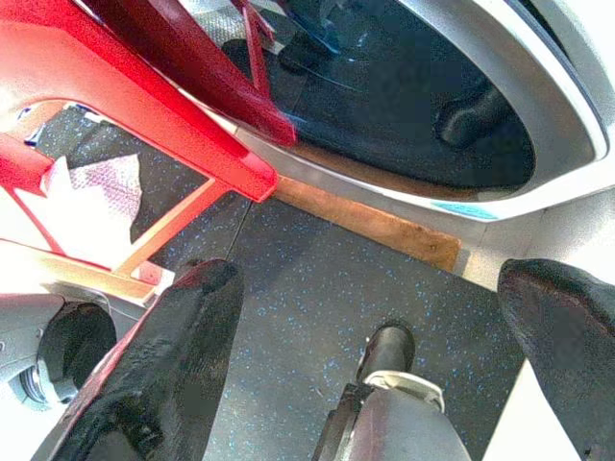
### Depth of the surface at (59, 296) from the viewer?
0.353 meters

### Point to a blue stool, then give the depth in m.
There isn't a blue stool in this view.

